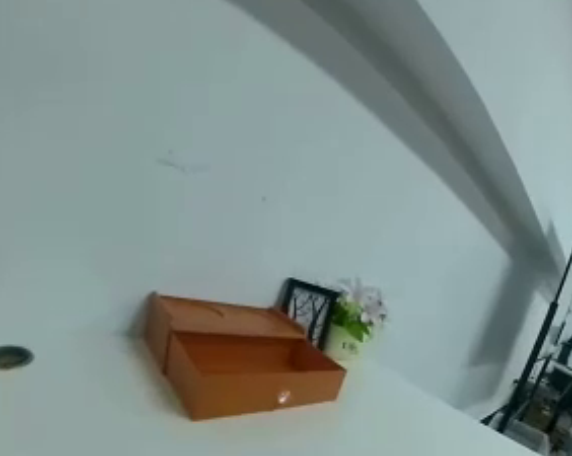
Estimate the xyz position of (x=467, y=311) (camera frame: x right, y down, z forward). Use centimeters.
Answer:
(86.4, 36.5, 127.6)

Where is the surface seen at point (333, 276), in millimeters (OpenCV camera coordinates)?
(116, 119, 779)

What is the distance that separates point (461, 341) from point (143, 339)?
4.652 feet

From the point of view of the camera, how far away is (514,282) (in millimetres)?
1630

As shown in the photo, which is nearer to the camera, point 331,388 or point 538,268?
point 331,388

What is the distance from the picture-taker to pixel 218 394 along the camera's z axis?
34.5 centimetres

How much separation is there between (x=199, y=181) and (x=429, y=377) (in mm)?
1232

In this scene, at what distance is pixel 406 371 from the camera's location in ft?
3.47

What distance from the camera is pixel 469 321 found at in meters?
1.32

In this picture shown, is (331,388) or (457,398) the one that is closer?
(331,388)

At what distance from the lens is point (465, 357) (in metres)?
1.40

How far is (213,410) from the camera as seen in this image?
34.3cm

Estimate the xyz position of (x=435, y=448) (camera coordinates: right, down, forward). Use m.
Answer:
(0.207, 0.327, 0.339)

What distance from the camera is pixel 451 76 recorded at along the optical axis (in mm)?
724

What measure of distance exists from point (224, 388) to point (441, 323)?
1.10m

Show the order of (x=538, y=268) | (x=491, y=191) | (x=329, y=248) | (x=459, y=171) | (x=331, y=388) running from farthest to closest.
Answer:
(x=538, y=268), (x=491, y=191), (x=459, y=171), (x=329, y=248), (x=331, y=388)

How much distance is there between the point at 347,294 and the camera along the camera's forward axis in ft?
2.09

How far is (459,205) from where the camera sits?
3.513 ft

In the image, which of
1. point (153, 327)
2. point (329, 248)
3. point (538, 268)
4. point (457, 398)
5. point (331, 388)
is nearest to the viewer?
point (331, 388)

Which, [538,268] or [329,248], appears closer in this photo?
[329,248]

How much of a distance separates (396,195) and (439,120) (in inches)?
11.70

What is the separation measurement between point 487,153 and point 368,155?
1.718ft

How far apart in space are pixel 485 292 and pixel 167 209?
1.51 m
